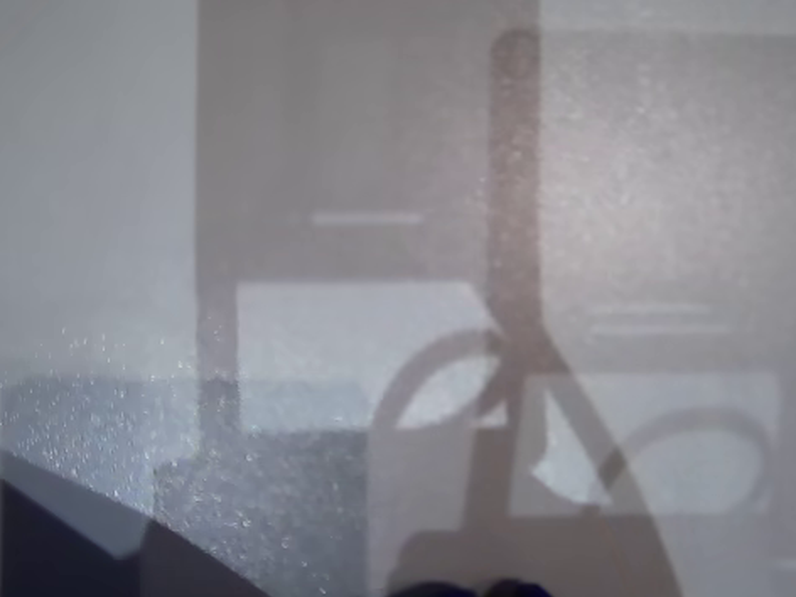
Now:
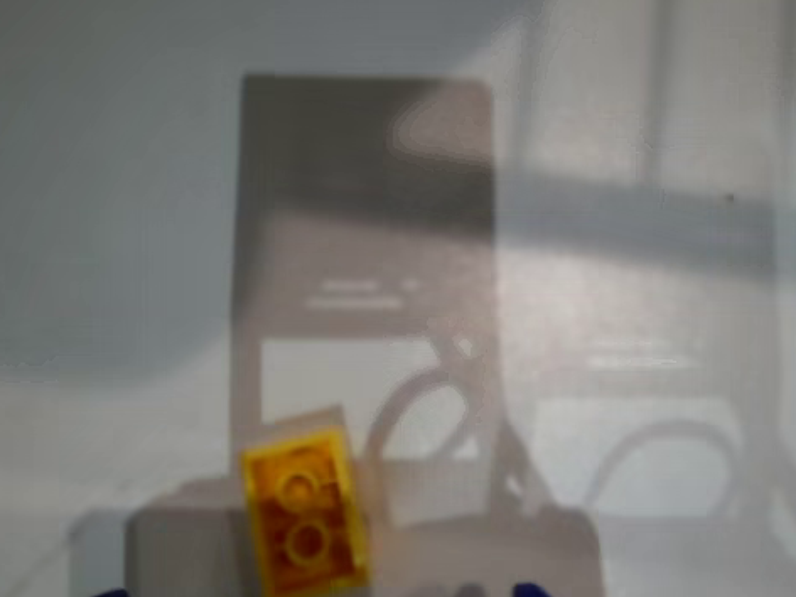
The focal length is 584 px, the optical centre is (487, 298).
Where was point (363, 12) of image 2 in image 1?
out of view
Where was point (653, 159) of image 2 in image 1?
moved
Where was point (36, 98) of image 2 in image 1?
out of view
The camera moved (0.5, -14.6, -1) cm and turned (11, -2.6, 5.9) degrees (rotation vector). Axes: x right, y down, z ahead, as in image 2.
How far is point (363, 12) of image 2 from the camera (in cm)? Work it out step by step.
In image 1: out of view, so can't triangulate
Depth by eye ≈ 13.1 cm
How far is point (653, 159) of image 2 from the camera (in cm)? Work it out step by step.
In image 1: it moved, so can't triangulate
Depth by eye ≈ 12.7 cm
